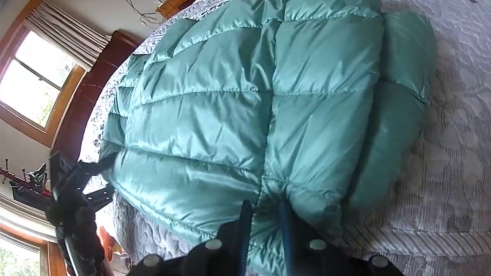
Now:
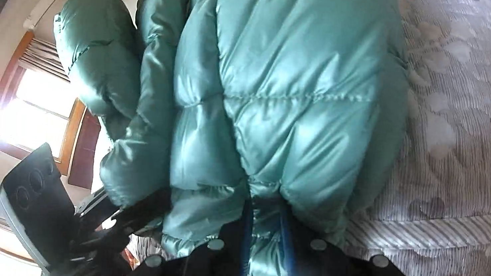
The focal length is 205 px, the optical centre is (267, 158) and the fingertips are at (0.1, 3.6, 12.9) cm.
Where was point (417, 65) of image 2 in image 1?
[458, 106]
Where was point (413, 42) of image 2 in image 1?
[455, 85]
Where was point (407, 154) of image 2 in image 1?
[448, 179]
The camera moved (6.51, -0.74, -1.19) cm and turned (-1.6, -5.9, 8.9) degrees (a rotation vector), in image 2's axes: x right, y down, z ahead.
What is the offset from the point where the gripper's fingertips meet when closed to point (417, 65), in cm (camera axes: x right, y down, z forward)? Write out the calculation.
Match in image 1: (458, 106)
Lens distortion: too large to triangulate
Depth: about 11.3 cm
Right of the camera: about 11.4 cm
Down from the camera: about -7.1 cm
Offset = (right, down, depth) - fingertips = (11.4, -7.1, 11.3) - (0.1, 3.6, 12.9) = (11.3, -10.7, -1.6) cm
Between the fingers? no
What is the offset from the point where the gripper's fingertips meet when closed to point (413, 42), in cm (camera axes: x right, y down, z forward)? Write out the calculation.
Match in image 1: (455, 85)
Lens distortion: too large to triangulate
Depth: about 11.7 cm
Right of the camera: about 12.1 cm
Down from the camera: about -9.7 cm
Offset = (right, down, depth) - fingertips = (12.1, -9.7, 11.7) - (0.1, 3.6, 12.9) = (12.0, -13.3, -1.2) cm
Between the fingers? no
